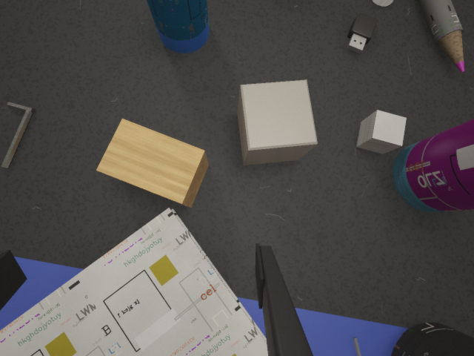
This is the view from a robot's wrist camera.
<question>how far ahead of the gripper tips is the spot at column 281, row 113 along its axis
I need it in cm. Digits only.</question>
<answer>9.3</answer>
<question>Does the direction the gripper faces take it within 2.9 cm of the block at pixel column 275, row 122? Write 1 for yes and 0 for no.</question>
<answer>0</answer>
<question>Would the gripper have to move left or right to meet the hex key?</question>
<answer>left</answer>
<question>How long is a straight line from the fingertips to the block at pixel column 155, row 162 in cm? Digits only.</question>
<answer>7.6</answer>
